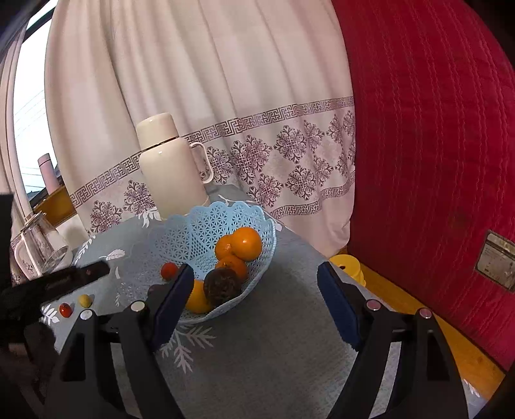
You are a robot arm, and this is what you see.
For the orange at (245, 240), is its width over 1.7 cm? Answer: yes
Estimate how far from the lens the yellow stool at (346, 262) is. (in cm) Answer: 95.4 cm
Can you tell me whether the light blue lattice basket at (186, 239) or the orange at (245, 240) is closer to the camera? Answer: the orange
